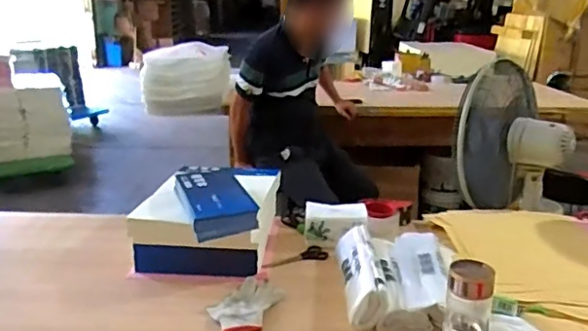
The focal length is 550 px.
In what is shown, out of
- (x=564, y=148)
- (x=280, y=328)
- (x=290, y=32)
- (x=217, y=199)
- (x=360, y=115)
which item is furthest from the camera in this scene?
(x=360, y=115)

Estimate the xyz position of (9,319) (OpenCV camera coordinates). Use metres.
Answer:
(-0.480, 0.260, 0.925)

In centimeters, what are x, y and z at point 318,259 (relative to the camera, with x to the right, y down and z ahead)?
(5.4, 20.4, 119.2)

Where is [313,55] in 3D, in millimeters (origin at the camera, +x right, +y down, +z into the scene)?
(80, -440, 2200)

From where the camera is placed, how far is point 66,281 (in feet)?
3.53

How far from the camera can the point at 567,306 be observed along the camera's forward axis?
1.01 metres

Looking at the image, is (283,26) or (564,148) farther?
(283,26)

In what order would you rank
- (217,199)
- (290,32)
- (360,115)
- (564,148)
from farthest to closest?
(360,115)
(290,32)
(564,148)
(217,199)

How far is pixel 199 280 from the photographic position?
1086 millimetres

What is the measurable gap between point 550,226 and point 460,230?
0.22m

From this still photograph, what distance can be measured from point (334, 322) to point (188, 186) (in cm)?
41.8

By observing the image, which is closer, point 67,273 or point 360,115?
point 67,273

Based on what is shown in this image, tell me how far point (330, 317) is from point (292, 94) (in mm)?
1339

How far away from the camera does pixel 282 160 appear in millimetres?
2206

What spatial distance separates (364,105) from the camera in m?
2.71

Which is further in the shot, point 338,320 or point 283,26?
point 283,26

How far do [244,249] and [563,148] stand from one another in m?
0.88

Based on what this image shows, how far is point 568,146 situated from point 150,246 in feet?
3.46

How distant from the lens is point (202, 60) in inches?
102.47

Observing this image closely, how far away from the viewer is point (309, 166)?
7.318 ft

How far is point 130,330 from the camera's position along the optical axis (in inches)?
36.91

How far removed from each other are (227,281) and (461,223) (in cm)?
58.2

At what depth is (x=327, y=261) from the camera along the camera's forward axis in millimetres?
1173
